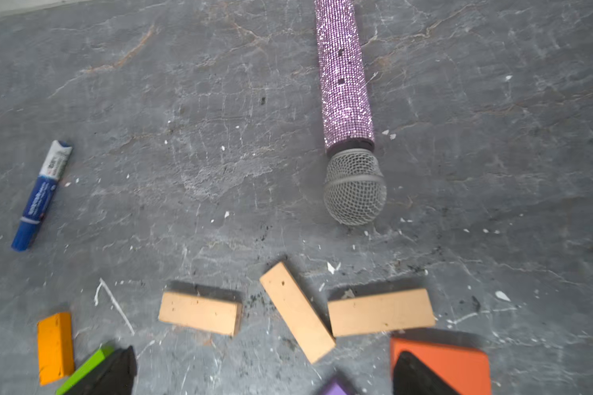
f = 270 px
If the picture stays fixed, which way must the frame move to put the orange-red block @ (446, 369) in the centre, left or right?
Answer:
Right
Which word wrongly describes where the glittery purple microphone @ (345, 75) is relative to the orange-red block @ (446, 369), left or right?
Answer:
Right
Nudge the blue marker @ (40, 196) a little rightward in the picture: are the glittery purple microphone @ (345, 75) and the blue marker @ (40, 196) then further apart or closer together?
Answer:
Closer together
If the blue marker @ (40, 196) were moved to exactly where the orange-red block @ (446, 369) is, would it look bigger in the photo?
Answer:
Yes
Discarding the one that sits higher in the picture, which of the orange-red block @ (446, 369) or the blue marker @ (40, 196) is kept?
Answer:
The orange-red block
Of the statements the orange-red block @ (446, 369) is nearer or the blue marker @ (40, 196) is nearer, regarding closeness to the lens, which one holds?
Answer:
The orange-red block is nearer
